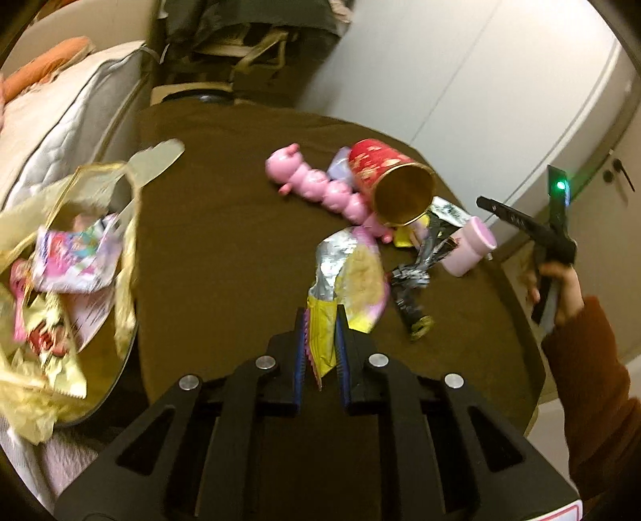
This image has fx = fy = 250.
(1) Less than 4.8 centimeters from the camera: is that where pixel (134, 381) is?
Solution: No.
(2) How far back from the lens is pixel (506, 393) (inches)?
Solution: Approximately 8.1 inches.
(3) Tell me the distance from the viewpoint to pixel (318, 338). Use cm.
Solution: Approximately 11.0 centimeters.
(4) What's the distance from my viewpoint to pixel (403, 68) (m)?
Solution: Approximately 0.678 meters.
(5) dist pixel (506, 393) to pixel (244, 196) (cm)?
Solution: Approximately 38.2 centimeters.
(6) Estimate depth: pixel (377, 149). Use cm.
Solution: Approximately 22.7 centimeters.
